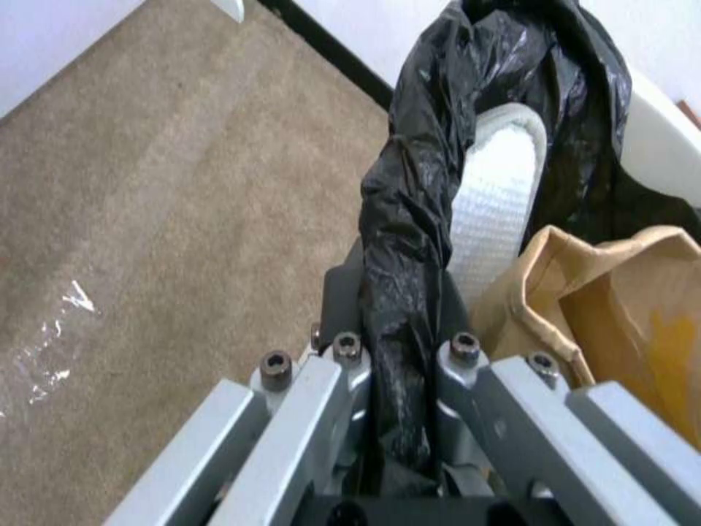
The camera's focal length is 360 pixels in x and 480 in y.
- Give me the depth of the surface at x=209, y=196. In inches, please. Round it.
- That's 23 in.
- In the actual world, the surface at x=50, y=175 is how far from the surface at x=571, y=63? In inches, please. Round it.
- Best guess: 23 in.
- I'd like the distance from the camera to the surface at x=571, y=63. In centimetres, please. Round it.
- 15 cm, roughly.
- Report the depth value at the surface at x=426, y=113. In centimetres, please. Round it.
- Its depth is about 10 cm.
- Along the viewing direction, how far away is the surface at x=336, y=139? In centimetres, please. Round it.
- 82 cm from the camera.
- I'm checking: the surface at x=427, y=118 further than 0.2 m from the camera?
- No.
